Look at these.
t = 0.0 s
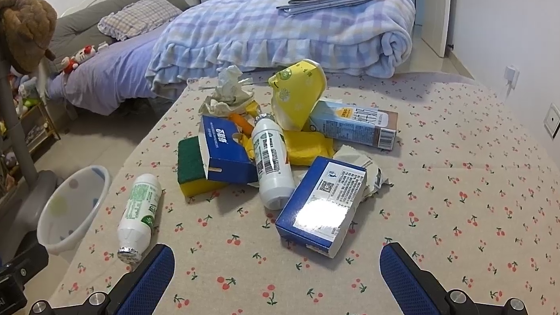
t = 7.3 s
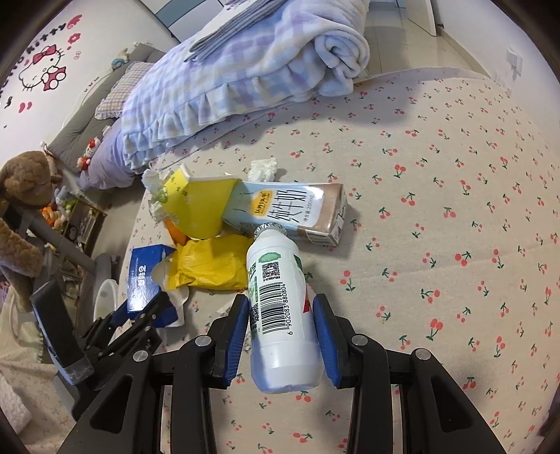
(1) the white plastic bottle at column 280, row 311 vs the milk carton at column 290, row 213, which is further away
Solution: milk carton
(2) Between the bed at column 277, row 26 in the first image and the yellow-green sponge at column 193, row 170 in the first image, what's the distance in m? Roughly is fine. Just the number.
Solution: 0.36
